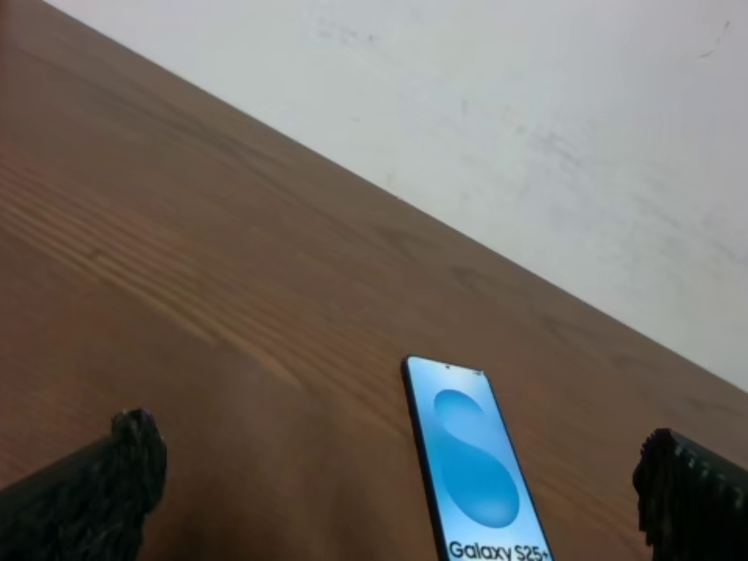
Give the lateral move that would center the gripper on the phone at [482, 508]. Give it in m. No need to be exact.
0.05 metres right
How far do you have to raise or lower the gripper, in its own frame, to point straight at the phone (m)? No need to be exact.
0.18 metres down
